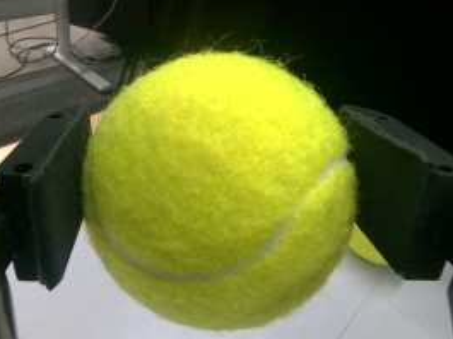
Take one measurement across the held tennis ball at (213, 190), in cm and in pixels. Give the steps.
Physical size ≈ 6.9 cm
Edge pixels: (82, 190), (356, 190)
Apparent size = 356 - 82 = 274 px
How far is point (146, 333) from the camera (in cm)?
28.3
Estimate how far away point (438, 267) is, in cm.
8.3
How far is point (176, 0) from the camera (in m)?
1.572
